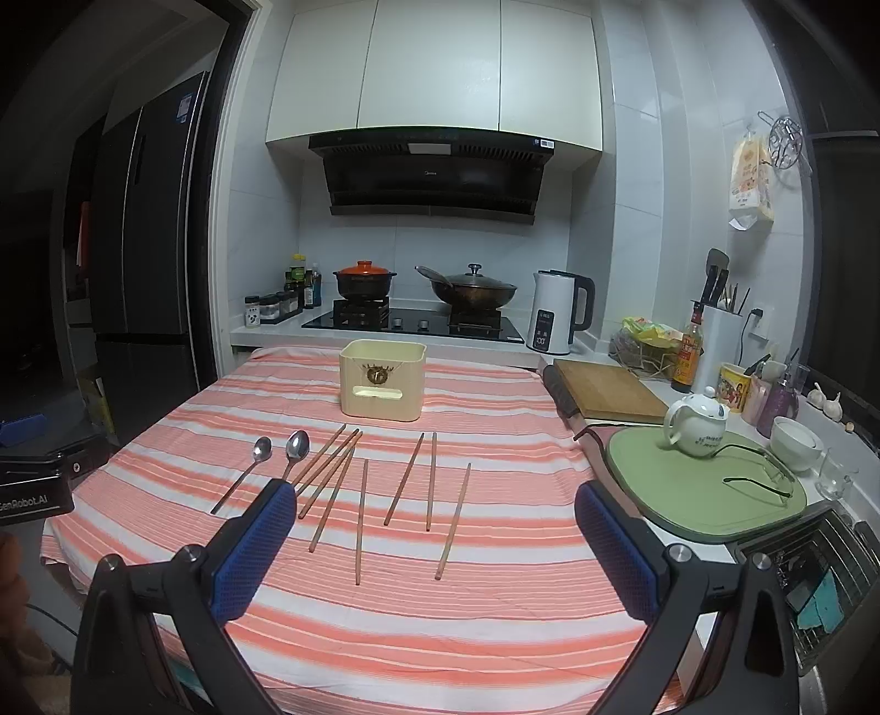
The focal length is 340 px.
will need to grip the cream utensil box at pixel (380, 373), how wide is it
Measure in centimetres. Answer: I'd put it at 16.0 centimeters.
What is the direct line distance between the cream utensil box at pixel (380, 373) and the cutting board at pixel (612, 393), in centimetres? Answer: I'd say 47.2 centimeters.
